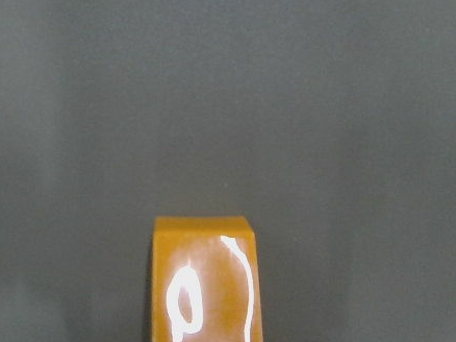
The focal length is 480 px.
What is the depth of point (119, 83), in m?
0.164
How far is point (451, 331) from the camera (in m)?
0.169
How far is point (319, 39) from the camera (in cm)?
16.5
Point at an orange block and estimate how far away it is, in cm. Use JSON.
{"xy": [206, 307], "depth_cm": 13.5}
